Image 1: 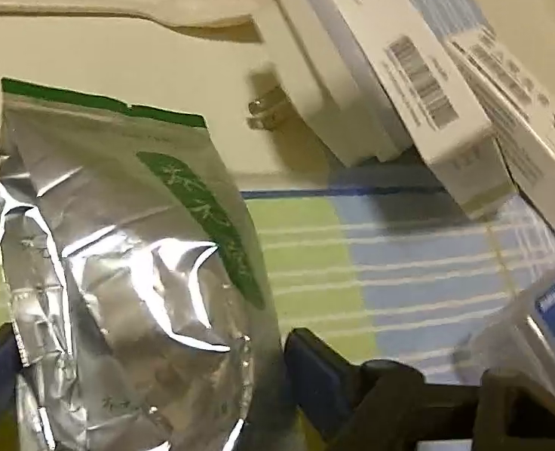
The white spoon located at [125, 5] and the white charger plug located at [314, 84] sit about 11 cm from each other.
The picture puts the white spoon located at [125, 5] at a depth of 23 cm.
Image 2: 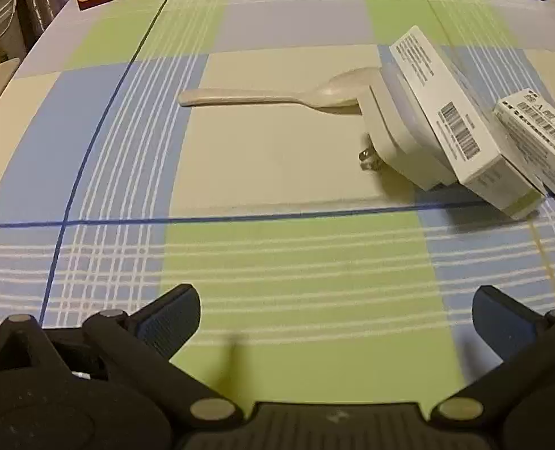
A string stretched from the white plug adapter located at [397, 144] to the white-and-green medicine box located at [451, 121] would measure 3 cm.
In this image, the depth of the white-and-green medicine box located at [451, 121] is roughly 19 cm.
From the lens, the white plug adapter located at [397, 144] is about 20 cm away.
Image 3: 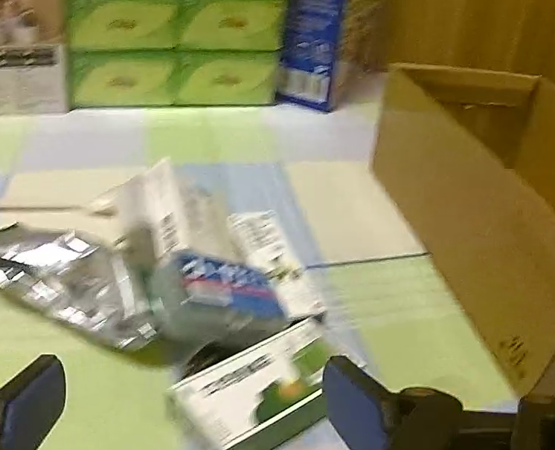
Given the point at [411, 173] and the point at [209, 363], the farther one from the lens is the point at [411, 173].
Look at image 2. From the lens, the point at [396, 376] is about 18 cm away.
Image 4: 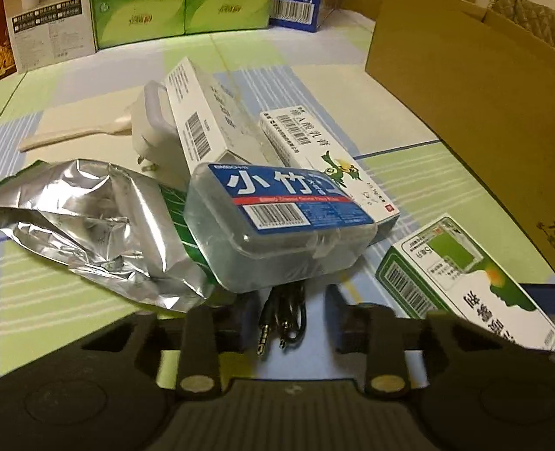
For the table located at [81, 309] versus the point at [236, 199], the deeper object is the table located at [81, 309].
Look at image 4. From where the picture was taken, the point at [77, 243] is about 16 cm away.
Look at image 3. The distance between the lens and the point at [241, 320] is 34 cm.
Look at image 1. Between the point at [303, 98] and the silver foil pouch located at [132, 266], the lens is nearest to the silver foil pouch located at [132, 266].
